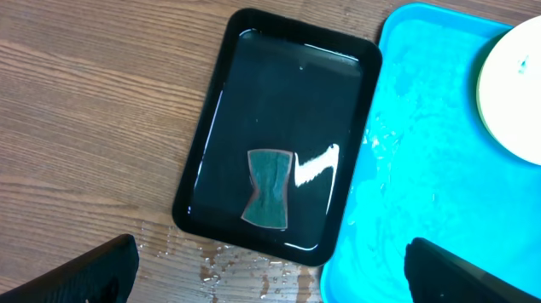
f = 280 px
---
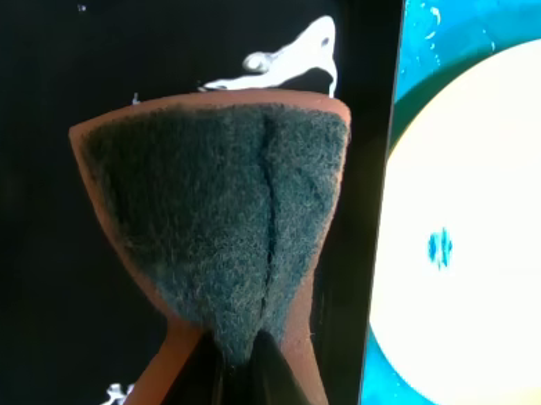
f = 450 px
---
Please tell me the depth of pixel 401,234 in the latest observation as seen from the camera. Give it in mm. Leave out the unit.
221

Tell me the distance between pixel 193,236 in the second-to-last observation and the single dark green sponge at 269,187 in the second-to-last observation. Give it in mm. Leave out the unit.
114

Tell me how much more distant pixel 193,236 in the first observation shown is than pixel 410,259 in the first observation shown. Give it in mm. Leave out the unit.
247

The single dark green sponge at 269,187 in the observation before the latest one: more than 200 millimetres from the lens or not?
yes

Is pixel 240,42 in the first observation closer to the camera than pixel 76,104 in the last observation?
no

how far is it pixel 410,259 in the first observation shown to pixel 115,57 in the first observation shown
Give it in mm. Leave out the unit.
395

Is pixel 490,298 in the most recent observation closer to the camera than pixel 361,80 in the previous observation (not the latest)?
yes

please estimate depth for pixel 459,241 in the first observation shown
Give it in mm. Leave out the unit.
341

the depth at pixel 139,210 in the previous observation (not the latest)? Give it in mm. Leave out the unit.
343

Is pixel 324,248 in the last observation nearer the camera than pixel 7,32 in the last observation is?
no

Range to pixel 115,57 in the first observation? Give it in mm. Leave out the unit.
357

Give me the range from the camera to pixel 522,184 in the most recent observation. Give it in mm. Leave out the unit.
229

